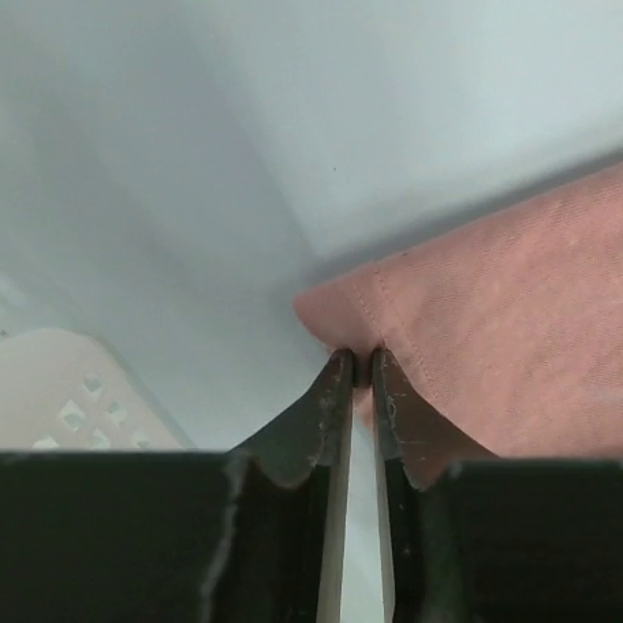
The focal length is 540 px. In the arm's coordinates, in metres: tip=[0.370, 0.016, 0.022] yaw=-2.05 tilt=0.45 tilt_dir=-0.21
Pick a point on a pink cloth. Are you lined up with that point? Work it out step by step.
Pink cloth: pixel (615, 314)
Where the gripper would land: (363, 350)
Offset right in the picture: about 0.068 m
Offset up in the picture: about 0.015 m
Picture right, in the arm's axes = (cos(yaw), sin(yaw)) = (cos(-2.05), sin(-2.05)) = (-0.461, -0.887)
Picture up, in the arm's axes = (-sin(yaw), cos(yaw)) = (0.887, -0.461)
Move = offset right * picture right + offset up * picture up = 0.068 * (-0.461, -0.887) + 0.015 * (0.887, -0.461) = (-0.018, -0.067) m
Target = tip + move = (0.370, 0.016) + (-0.018, -0.067) = (0.352, -0.051) m
Length of the move = sqrt((-0.018)^2 + (-0.067)^2) = 0.069 m
Lined up (within 0.02 m)? 0.069 >= 0.02, so no
